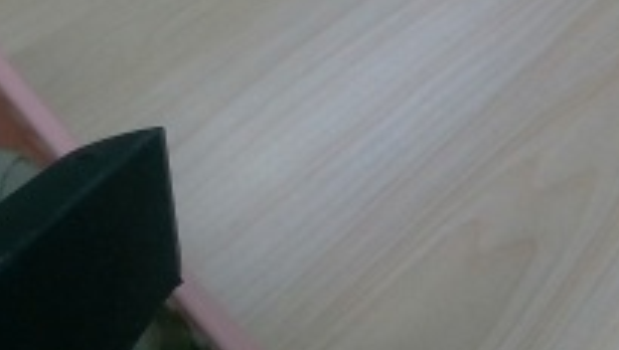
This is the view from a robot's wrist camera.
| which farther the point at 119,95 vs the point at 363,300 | point at 119,95 |
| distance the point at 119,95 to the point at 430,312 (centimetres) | 16 |
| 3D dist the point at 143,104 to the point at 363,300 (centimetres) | 13 |
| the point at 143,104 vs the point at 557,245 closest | point at 557,245 |
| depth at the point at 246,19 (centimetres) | 31 |
